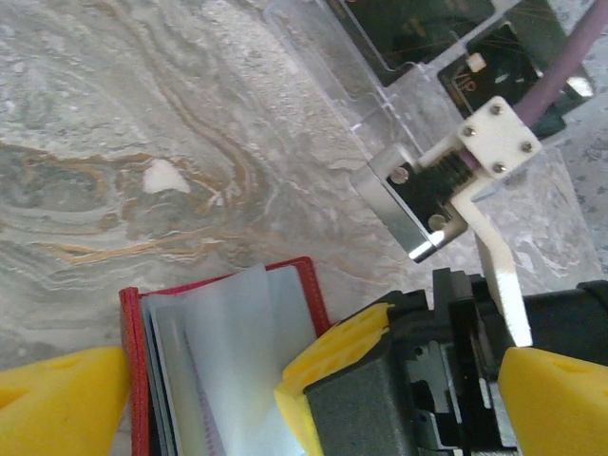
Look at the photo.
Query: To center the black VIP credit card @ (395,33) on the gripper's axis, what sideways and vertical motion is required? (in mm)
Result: Right 55 mm, up 83 mm
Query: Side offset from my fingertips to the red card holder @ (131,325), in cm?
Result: Left 7.2 cm
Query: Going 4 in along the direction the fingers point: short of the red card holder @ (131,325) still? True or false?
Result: False
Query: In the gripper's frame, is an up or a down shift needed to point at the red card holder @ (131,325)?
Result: Down
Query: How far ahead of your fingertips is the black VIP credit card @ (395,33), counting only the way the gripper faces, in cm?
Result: 21.5 cm
